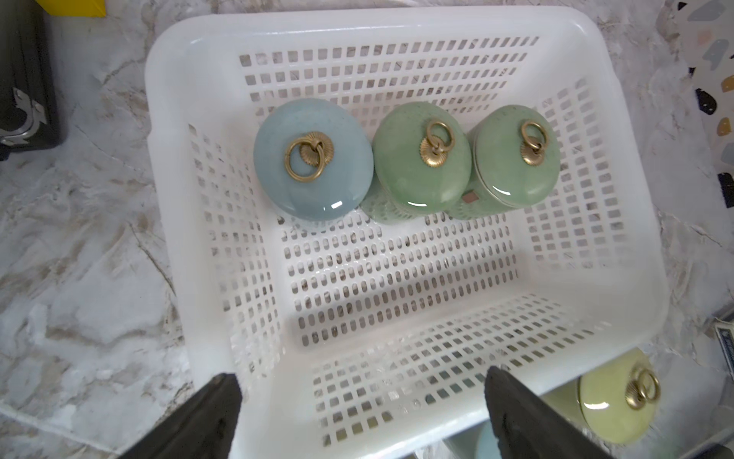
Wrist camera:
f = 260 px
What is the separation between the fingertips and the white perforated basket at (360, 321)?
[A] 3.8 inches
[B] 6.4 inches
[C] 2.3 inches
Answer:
[B]
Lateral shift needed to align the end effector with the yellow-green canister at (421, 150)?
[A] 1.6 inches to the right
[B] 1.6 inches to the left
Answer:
[A]
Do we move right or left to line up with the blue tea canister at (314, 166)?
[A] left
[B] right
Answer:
[A]
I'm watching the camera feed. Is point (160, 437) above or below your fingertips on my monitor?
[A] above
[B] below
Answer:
[B]
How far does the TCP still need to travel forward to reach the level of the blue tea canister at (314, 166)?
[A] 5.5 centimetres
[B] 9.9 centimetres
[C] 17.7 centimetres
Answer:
[B]
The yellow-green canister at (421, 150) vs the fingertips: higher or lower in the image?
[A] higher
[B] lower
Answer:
[A]
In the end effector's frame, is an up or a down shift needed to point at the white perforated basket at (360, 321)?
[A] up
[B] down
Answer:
[B]
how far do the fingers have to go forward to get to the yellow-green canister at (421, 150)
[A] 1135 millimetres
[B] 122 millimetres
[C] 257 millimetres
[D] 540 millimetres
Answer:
[B]
